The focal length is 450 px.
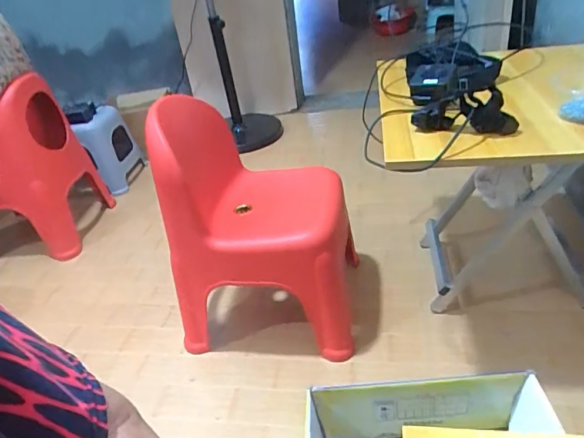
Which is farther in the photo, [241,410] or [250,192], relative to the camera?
[250,192]

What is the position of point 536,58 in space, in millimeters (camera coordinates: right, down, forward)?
(540, -355, 997)

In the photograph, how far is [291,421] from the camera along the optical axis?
92.3 cm

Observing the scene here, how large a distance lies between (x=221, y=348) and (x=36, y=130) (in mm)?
945

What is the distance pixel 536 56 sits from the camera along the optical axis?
1.001 meters

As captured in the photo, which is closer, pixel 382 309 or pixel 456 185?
pixel 382 309

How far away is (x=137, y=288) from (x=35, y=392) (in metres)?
1.188

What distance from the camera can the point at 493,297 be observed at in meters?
1.182

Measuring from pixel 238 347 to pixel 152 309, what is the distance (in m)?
0.293

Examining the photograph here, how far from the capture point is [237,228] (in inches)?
51.11

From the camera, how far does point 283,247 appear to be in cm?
90.1

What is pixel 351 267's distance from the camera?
1305 millimetres

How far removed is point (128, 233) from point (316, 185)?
2.423 ft

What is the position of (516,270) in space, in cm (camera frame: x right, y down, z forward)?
(61.0, 14.0, 122.5)

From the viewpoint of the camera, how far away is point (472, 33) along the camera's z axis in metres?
1.445

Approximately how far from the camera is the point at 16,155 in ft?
4.663

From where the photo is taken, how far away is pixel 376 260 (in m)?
1.341

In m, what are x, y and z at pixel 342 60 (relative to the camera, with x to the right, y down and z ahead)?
(0.302, -0.945, 2.685)

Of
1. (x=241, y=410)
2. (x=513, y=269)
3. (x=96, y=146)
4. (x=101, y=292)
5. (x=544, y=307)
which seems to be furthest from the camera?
(x=96, y=146)

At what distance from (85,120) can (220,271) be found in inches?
47.93

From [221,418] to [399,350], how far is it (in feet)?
1.397

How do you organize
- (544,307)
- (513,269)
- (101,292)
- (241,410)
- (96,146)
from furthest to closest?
(96,146) → (101,292) → (513,269) → (544,307) → (241,410)

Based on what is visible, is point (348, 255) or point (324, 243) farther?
point (348, 255)
